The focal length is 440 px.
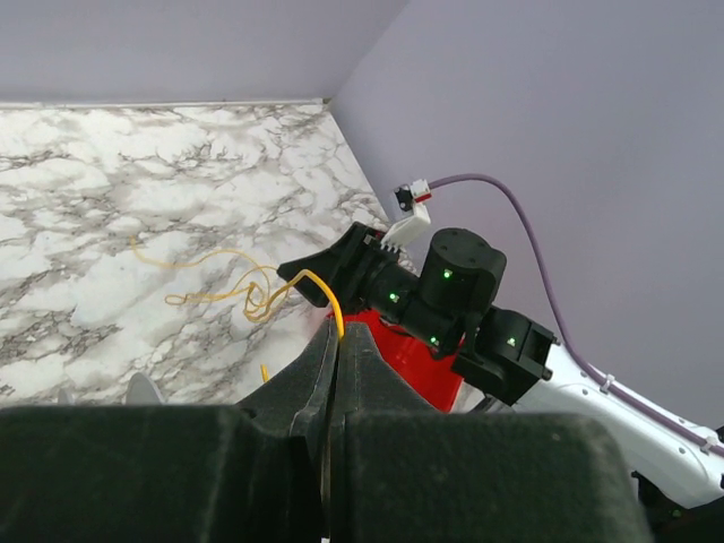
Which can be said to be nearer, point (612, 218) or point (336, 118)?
point (612, 218)

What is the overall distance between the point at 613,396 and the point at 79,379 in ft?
1.865

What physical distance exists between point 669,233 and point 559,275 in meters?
0.179

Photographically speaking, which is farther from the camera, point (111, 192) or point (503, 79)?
point (503, 79)

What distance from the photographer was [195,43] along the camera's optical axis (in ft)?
2.137

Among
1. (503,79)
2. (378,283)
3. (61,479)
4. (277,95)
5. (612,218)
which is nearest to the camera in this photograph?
(61,479)

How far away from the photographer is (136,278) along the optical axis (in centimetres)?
58.6

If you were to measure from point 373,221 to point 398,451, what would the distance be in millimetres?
886

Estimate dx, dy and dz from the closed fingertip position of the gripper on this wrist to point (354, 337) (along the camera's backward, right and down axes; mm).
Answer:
(25, 3, -2)

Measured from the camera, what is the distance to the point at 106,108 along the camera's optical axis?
65.8 centimetres

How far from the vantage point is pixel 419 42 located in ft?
2.703

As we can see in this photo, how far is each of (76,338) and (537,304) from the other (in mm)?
732

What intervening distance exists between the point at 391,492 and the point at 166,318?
2.034 feet

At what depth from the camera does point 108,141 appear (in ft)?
2.093

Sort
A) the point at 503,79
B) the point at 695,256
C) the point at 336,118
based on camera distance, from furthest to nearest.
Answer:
1. the point at 336,118
2. the point at 503,79
3. the point at 695,256

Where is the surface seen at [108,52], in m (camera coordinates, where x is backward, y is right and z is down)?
(-0.589, -0.346, -0.302)

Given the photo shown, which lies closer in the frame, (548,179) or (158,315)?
(158,315)

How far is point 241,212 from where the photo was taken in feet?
2.387

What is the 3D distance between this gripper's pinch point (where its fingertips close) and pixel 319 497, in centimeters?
8.2

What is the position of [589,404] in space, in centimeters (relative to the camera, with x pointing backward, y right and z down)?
(-39.9, 20.4, 11.6)

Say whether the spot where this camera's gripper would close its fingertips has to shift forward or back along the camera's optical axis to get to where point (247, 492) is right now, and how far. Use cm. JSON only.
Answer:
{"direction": "back", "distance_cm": 10.5}

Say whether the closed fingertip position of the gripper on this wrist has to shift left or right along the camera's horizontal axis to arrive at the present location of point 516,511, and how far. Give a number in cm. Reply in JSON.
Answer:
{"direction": "right", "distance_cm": 1.7}

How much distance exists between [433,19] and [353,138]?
0.959 feet

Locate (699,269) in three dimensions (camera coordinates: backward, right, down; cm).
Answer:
(-64.0, 48.9, -1.0)

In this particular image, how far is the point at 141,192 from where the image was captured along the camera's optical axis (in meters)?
0.638

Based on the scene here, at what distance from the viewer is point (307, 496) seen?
0.062 metres

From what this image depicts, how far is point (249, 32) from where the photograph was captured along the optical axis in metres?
0.684
